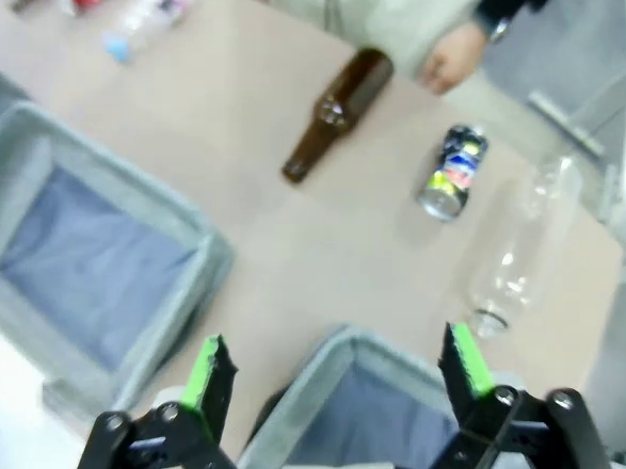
> Quick one: the point at x=518, y=130 or the point at x=546, y=352, which is farther out from the camera?
The point at x=518, y=130 is the more distant one.
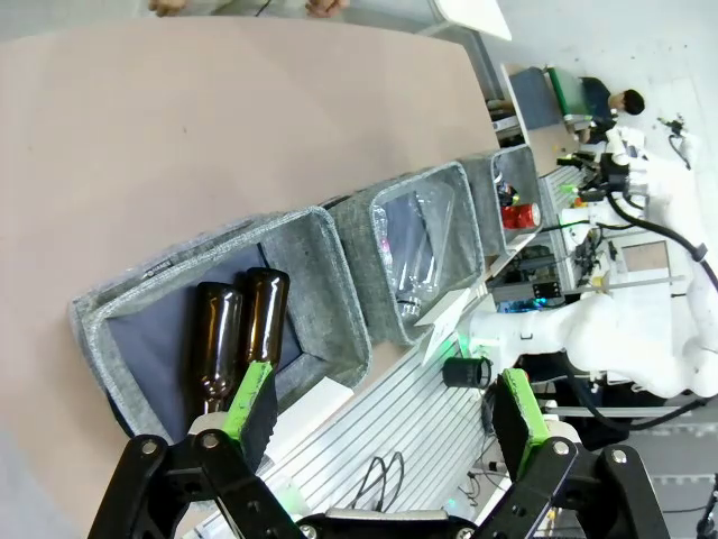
> Quick one: the point at x=111, y=455 or the point at x=647, y=513, which is farther out from the camera?
The point at x=111, y=455 is the more distant one.
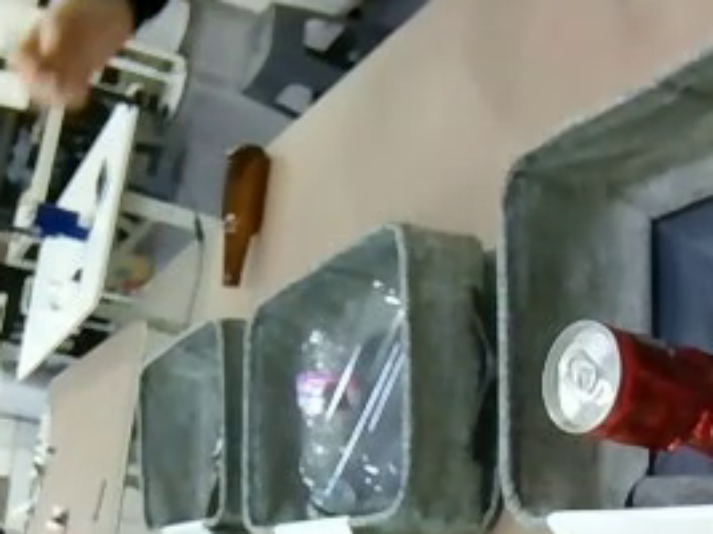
> Quick one: the point at x=618, y=375 or the point at x=524, y=110, which is farther out from the camera?
The point at x=524, y=110 is the more distant one.
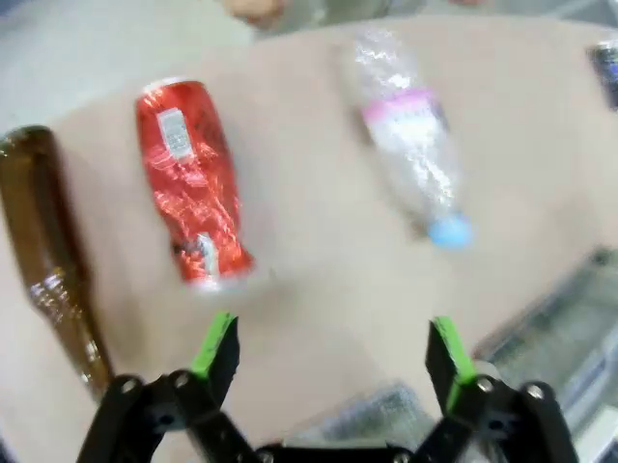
> Quick one: the point at x=123, y=203 or the point at x=89, y=324, which is farther out from the camera?
The point at x=123, y=203 is the more distant one.
